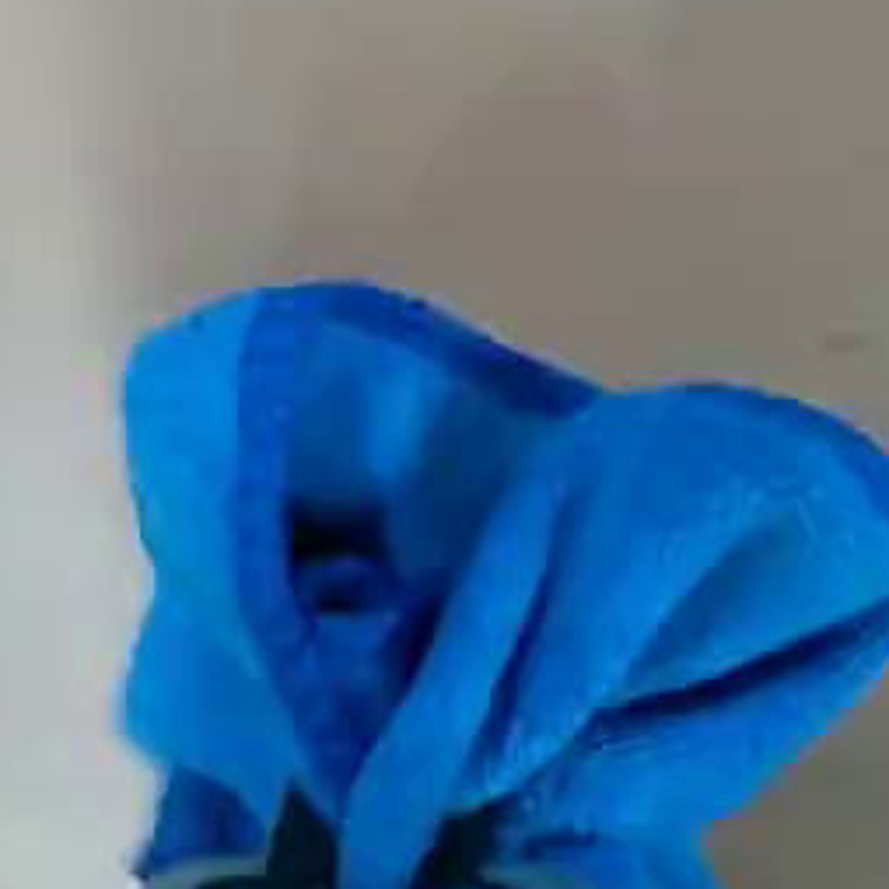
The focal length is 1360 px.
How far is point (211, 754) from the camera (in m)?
0.151
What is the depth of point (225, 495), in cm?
14.2
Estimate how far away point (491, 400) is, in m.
0.148
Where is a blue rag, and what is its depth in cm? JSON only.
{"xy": [467, 579], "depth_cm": 13.4}
